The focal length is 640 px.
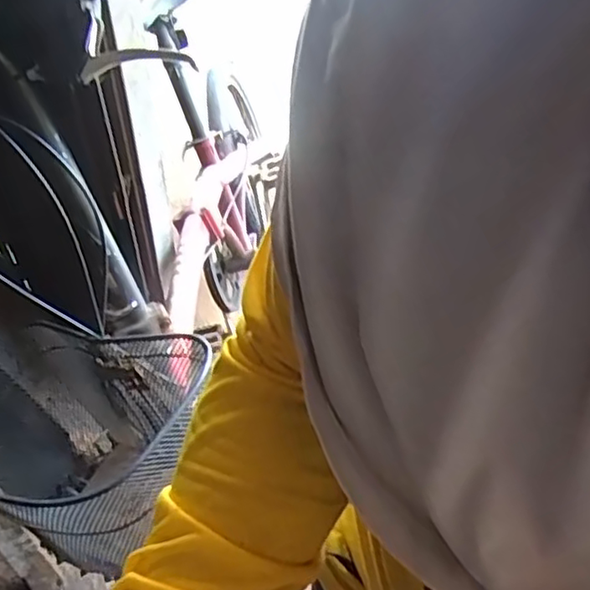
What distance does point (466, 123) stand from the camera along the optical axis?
0.616 feet

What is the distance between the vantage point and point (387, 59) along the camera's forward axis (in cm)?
19.6

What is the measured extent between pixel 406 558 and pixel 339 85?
7.12 inches

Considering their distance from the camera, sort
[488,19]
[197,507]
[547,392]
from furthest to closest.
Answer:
1. [197,507]
2. [547,392]
3. [488,19]

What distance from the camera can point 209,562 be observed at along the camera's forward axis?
0.316 metres

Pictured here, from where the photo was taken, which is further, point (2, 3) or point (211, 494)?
point (2, 3)

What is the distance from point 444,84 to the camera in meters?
0.188

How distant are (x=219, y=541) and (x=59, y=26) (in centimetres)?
47.8

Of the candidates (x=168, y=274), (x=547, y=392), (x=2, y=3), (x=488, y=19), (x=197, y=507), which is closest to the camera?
(x=488, y=19)

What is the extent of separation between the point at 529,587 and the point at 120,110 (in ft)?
1.988

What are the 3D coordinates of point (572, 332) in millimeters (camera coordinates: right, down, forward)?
(81, 11, 189)

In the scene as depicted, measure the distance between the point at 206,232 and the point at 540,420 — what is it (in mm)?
946

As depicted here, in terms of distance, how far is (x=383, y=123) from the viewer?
20.3 centimetres

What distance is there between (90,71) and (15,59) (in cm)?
13.1

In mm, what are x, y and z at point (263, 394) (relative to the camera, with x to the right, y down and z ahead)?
(-17, 53, 336)

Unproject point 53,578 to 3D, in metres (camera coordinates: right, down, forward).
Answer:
(-0.441, 0.519, 1.140)

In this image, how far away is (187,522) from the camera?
12.84 inches

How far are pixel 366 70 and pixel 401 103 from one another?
0.051 ft

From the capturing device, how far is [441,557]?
0.816 ft

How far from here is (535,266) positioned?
18.5 cm

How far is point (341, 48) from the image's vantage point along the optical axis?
20.6 cm

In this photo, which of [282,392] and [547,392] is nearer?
[547,392]
